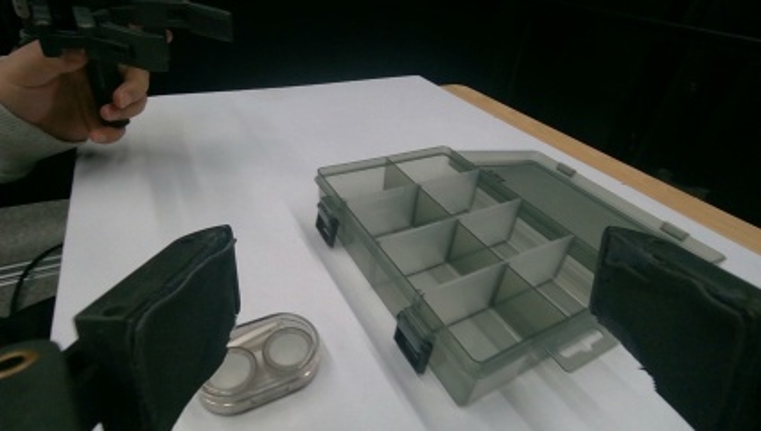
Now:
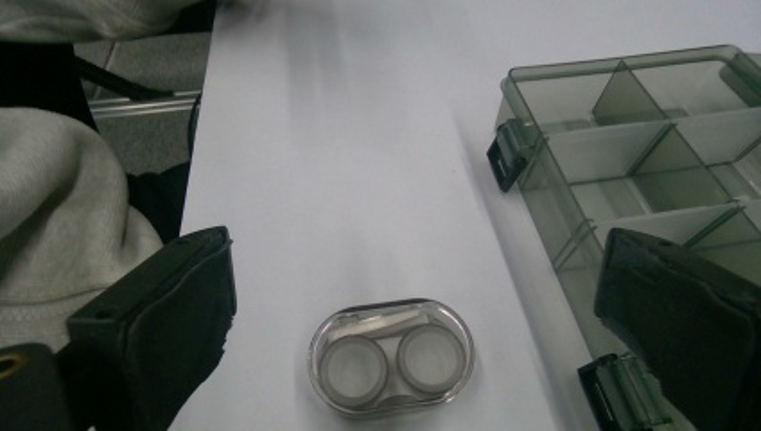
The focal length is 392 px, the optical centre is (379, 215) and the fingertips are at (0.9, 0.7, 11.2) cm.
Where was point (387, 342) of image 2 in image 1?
[255, 347]
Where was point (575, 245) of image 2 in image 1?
[377, 264]
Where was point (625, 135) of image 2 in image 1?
[396, 196]
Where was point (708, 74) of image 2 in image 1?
[441, 164]
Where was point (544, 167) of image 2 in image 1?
[351, 222]
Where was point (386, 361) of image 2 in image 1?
[255, 359]
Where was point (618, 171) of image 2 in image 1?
[403, 223]
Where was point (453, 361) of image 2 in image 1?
[304, 348]
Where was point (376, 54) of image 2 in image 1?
[224, 175]
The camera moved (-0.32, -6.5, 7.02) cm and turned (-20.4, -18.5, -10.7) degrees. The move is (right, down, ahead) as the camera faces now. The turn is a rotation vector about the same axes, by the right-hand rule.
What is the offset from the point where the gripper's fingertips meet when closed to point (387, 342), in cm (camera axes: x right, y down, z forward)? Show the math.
In image 1: (255, 347)
Lens distortion: small
With the camera's turn undone = (255, 347) rotated by (20.4, 18.5, 10.7) degrees = (381, 188)
Disparity in y = 188 − 342 = -154 px
Pixels from centre = 188 − 215 = -27 px
Depth = (focal length × move down − pixels from centre × move ahead) ÷ disparity = (392 × (-6.5) − (-27) × 7.02) ÷ (-154) = (-2548 − (-189.54)) ÷ (-154) = -2358.46 ÷ (-154) = 15.3 cm
Right of the camera = (x − centre x) × depth ÷ focal length = (387 − 379) × 15.3 ÷ 392 = 0.3 cm
Down from the camera = (y − centre y) × depth ÷ focal length = (342 − 215) × 15.3 ÷ 392 = 5.0 cm
From the fingertips = (right, down, depth) − fingertips = (0.3, 5.0, 15.3) − (0.9, 0.7, 11.2) = (-0.6, 4.3, 4.1) cm
Between the fingers? no
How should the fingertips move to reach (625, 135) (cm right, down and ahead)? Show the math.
In image 1: (396, 196)
Lens distortion: small
With the camera's turn undone = (396, 196) rotated by (20.4, 18.5, 10.7) degrees = (556, 57)
Disparity in y = 57 − 135 = -78 px
Pixels from centre = 57 − 215 = -158 px
Depth = (focal length × move down − pixels from centre × move ahead) ÷ disparity = (392 × (-6.5) − (-158) × 7.02) ÷ (-78) = (-2548 − (-1109.16)) ÷ (-78) = -1438.84 ÷ (-78) = 18.4 cm
Right of the camera = (x − centre x) × depth ÷ focal length = (625 − 379) × 18.4 ÷ 392 = 11.5 cm
Down from the camera = (y − centre y) × depth ÷ focal length = (135 − 215) × 18.4 ÷ 392 = -3.8 cm
From the fingertips = (right, down, depth) − fingertips = (11.5, -3.8, 18.4) − (0.9, 0.7, 11.2) = (10.6, -4.5, 7.2) cm
Between the fingers? no
